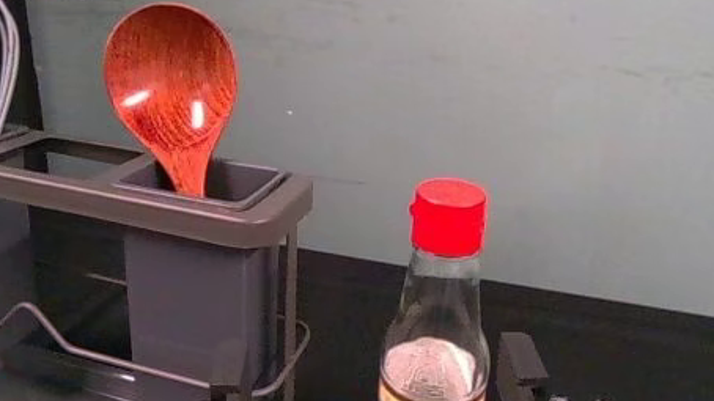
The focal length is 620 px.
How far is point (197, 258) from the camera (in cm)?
25.6
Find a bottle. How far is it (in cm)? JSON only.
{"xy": [433, 362], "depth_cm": 24.8}
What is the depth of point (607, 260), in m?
0.792
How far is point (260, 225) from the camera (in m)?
0.236
